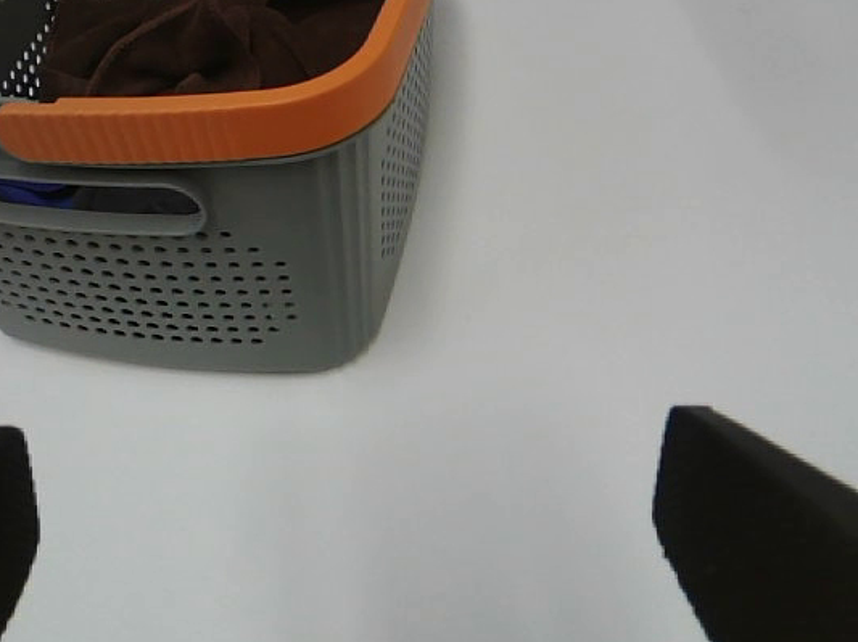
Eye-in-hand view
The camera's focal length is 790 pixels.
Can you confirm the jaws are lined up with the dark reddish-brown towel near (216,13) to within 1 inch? No
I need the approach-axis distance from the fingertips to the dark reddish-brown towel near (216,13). Around 14.0 inches
